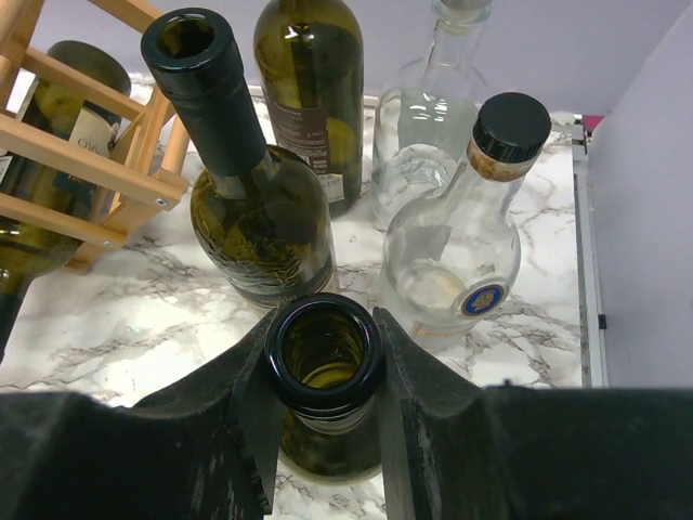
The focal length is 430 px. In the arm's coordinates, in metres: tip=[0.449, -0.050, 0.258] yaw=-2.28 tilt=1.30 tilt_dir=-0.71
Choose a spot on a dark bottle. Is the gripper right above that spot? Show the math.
Dark bottle: pixel (260, 223)
Spot straight below the gripper: (333, 318)
Error right in the picture: about -0.037 m
Error up in the picture: about 0.059 m
Picture right, in the arm's axes = (cos(yaw), sin(yaw)) = (cos(-2.28), sin(-2.28)) = (-0.651, -0.759)
Picture up, in the arm's axes = (-sin(yaw), cos(yaw)) = (0.759, -0.651)
Move = error right * picture right + error up * picture up = -0.037 * (-0.651, -0.759) + 0.059 * (0.759, -0.651) = (0.069, -0.010) m
New position = tip + move = (0.449, -0.050) + (0.069, -0.010) = (0.518, -0.060) m
Length of the move = sqrt(0.069^2 + (-0.010)^2) = 0.070 m
Lined up (within 0.02 m)? 0.070 >= 0.02, so no
